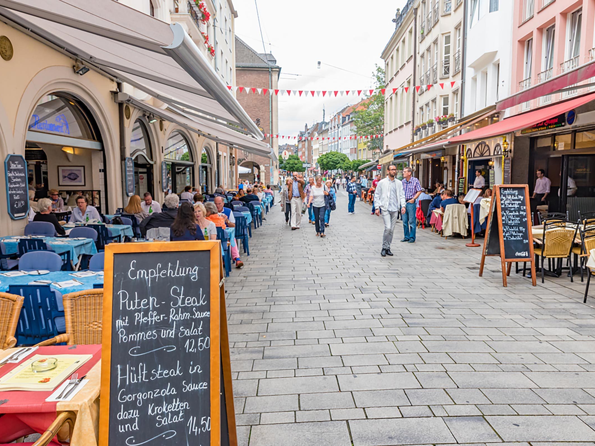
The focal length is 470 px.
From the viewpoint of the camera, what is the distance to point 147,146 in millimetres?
15473

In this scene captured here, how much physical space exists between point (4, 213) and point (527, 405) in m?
7.48

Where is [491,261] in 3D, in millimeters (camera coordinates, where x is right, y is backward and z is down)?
(3685, -8826, 725)

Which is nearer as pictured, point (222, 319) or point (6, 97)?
point (222, 319)

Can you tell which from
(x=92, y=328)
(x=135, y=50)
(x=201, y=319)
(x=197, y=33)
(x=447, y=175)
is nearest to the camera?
(x=201, y=319)

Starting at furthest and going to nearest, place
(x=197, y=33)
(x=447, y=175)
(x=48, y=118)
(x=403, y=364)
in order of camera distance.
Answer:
(x=447, y=175), (x=197, y=33), (x=48, y=118), (x=403, y=364)

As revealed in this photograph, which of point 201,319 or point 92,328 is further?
point 92,328

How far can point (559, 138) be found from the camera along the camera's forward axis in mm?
12176

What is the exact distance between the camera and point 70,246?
245 inches

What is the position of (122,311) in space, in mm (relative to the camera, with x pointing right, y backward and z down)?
(-875, -2356, 442)

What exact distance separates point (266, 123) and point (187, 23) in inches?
1281

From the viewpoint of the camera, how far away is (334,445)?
113 inches

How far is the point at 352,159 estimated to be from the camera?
7429 centimetres

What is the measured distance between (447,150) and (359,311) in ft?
52.6

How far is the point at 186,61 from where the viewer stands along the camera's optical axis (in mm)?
4363

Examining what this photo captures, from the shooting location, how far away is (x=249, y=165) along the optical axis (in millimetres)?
49160

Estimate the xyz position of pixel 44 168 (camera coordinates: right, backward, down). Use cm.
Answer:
(-722, -1348, -155)

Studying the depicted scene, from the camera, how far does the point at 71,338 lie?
3.27 meters

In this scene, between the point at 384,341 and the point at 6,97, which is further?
the point at 6,97

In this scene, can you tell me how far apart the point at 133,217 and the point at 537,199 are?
10486 millimetres

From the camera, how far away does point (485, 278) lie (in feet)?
24.1

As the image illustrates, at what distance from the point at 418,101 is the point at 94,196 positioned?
19.2 meters

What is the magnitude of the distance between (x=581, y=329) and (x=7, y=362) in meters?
5.16
